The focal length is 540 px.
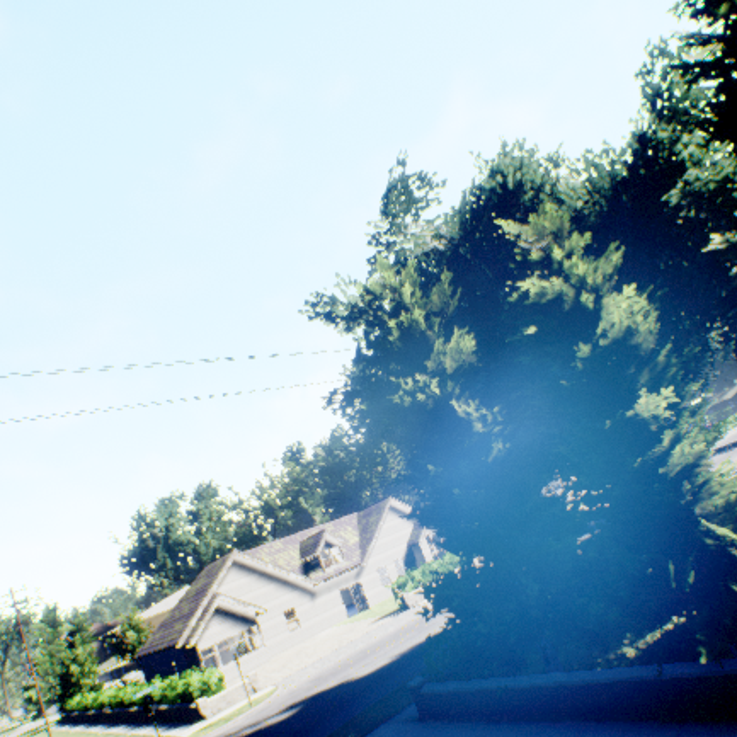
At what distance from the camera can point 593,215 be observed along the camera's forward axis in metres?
13.7

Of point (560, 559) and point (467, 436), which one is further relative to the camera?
point (467, 436)

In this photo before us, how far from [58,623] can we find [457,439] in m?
88.4

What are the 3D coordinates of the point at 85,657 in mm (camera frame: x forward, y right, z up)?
(58072, -30414, -31447)

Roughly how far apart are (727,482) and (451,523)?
6258mm

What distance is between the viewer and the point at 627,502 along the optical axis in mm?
9235

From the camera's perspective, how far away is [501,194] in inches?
587

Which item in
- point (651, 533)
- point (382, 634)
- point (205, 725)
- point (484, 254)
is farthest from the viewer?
point (382, 634)

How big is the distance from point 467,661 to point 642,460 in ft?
18.7

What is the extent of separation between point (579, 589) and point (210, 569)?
3444 cm

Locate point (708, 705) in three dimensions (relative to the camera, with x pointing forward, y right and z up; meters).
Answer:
(7.42, 5.24, -5.15)

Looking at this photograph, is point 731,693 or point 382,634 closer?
point 731,693

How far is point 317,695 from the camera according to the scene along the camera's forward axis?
1951 centimetres

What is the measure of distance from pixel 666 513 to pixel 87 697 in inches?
2066

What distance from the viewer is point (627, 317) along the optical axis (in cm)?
931

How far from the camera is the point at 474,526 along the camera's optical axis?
1116 cm

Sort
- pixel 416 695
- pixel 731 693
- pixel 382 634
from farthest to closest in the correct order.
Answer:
pixel 382 634 → pixel 416 695 → pixel 731 693

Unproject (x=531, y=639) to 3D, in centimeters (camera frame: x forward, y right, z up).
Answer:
(1108, 361, -593)

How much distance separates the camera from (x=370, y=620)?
111ft

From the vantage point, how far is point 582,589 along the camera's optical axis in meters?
10.7

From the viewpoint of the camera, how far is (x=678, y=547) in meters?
8.89

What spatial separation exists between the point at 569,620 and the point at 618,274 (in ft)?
29.3
